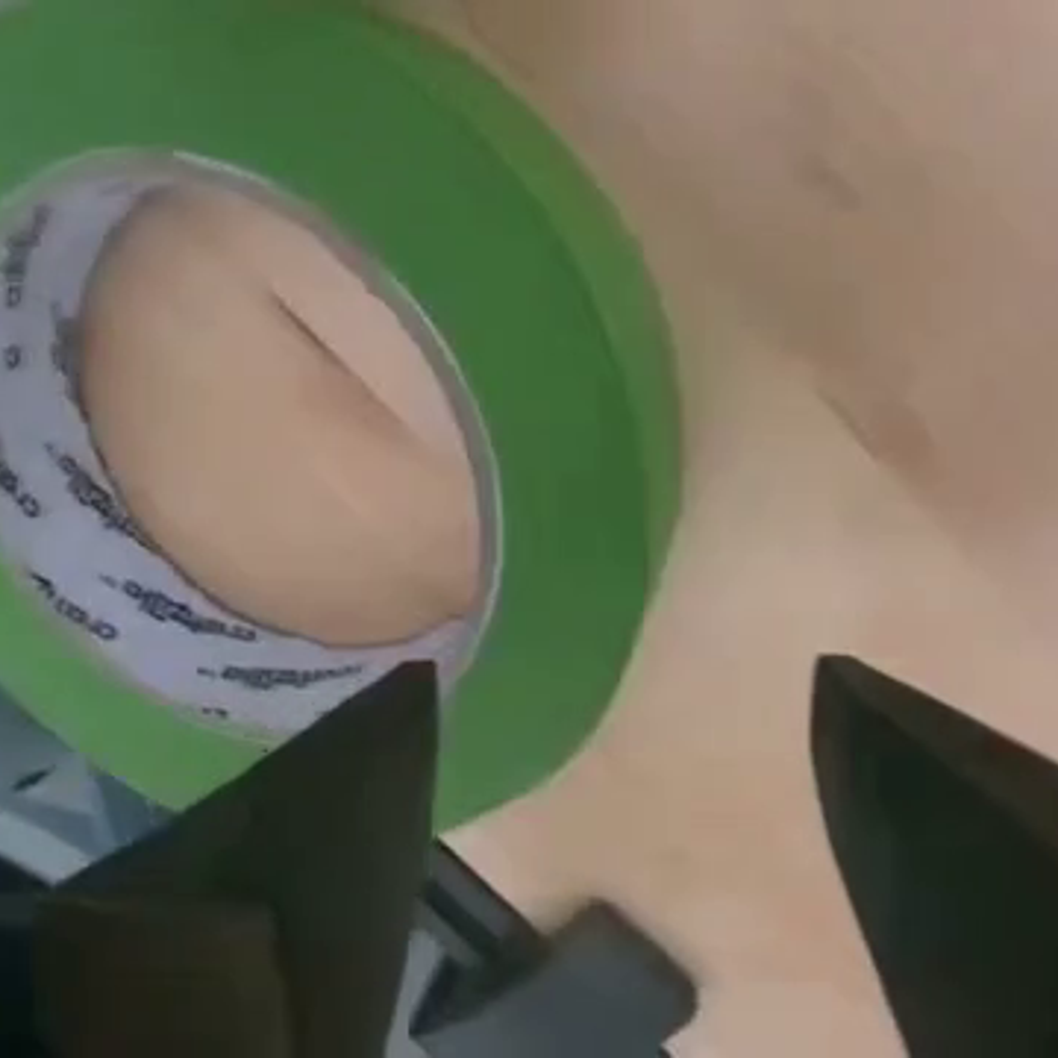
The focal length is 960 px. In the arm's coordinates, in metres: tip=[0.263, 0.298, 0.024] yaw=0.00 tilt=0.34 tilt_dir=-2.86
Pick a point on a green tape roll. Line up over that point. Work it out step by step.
Green tape roll: at (74, 101)
Spot straight below the gripper: (684, 578)
Offset right in the picture: about -0.072 m
Offset up in the picture: about 0.061 m
Picture right, in the arm's axes = (cos(yaw), sin(yaw)) = (cos(0.00), sin(0.00)) = (1.000, 0.000)
Picture up, in the arm's axes = (-sin(yaw), cos(yaw)) = (0.000, 1.000)
Move = offset right * picture right + offset up * picture up = -0.072 * (1.000, 0.000) + 0.061 * (0.000, 1.000) = (-0.072, 0.061) m
Target = tip + move = (0.263, 0.298) + (-0.072, 0.061) = (0.191, 0.359) m
Length of the move = sqrt((-0.072)^2 + 0.061^2) = 0.094 m
Lined up already (within 0.02 m)? 0.094 >= 0.02, so no
